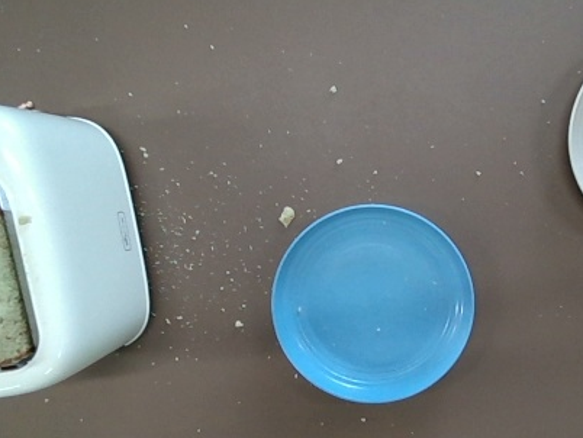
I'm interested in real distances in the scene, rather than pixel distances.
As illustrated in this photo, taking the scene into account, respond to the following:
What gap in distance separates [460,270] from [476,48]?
0.703 ft

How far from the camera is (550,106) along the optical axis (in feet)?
1.73

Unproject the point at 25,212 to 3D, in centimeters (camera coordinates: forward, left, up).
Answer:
(43.6, 19.2, 0.4)

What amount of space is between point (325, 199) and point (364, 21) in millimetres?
175

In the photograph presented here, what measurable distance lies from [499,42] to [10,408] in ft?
2.07

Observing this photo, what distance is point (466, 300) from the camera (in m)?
0.53

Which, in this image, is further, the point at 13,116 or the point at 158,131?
the point at 158,131

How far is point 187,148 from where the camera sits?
58.1 centimetres

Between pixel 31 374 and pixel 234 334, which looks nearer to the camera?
pixel 31 374

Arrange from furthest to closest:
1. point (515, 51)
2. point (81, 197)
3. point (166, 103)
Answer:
point (166, 103) > point (515, 51) > point (81, 197)

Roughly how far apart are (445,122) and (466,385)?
268mm

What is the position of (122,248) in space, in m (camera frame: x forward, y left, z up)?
(0.541, 0.154, -0.029)

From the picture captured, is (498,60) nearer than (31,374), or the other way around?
(31,374)

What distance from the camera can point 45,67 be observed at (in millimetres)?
596

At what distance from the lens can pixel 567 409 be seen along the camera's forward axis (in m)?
0.54

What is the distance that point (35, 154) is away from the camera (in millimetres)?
446

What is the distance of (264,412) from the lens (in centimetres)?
58.9

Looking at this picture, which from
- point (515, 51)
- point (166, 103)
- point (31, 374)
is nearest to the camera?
point (31, 374)

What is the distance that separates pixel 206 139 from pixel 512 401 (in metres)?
0.41

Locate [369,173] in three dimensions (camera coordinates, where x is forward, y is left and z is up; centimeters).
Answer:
(55.7, -7.8, 4.5)

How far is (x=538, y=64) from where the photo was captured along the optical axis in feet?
1.73

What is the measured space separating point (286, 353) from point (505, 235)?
9.75 inches

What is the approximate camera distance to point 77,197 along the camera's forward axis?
1.581 ft
